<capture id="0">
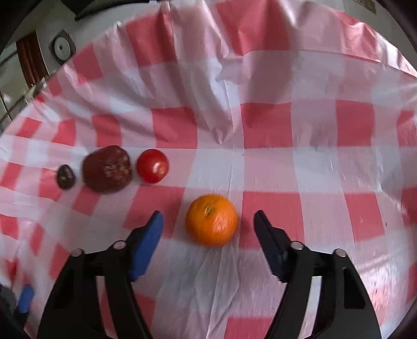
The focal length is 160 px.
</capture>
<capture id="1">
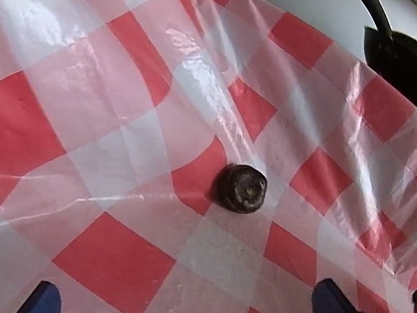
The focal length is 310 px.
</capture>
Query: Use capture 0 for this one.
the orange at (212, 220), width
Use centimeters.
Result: 3.8 cm
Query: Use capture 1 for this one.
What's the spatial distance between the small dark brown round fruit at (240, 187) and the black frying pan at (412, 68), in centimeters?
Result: 43.0 cm
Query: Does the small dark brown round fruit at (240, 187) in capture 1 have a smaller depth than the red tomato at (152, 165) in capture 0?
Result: no
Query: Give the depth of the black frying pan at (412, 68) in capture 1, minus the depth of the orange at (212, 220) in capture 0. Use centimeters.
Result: 28.9 cm
